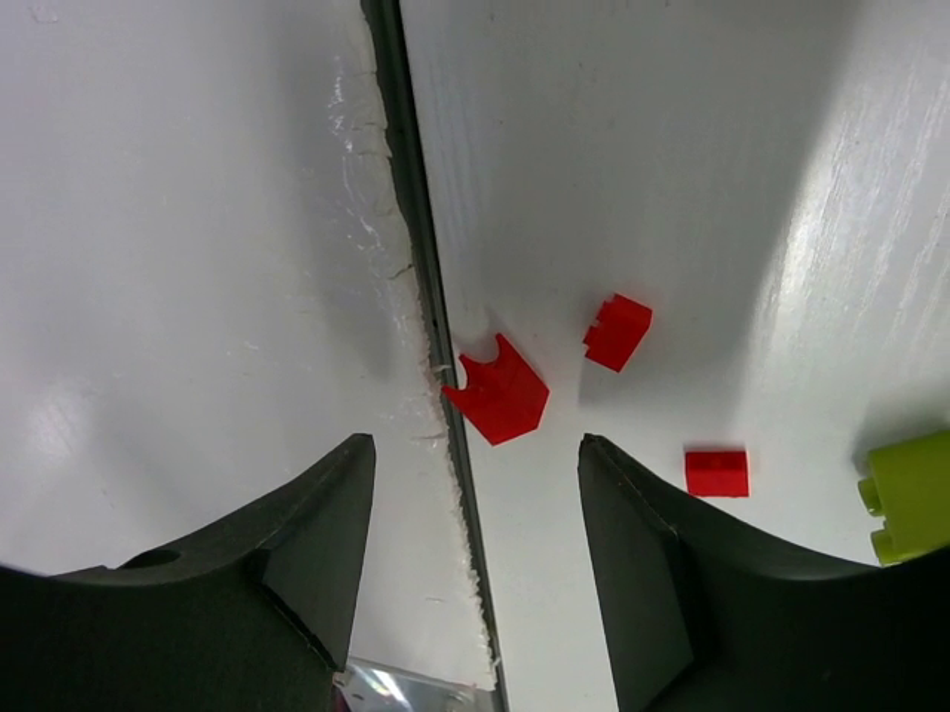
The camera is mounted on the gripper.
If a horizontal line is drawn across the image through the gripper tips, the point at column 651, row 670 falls below it.
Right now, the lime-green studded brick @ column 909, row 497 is 100mm from the gripper tips.
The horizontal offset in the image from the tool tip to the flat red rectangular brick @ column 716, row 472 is 64mm to the right.
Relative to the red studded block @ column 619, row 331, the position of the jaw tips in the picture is lower.
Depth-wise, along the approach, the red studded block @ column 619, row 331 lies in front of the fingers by 14mm.
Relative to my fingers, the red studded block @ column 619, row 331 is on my right.
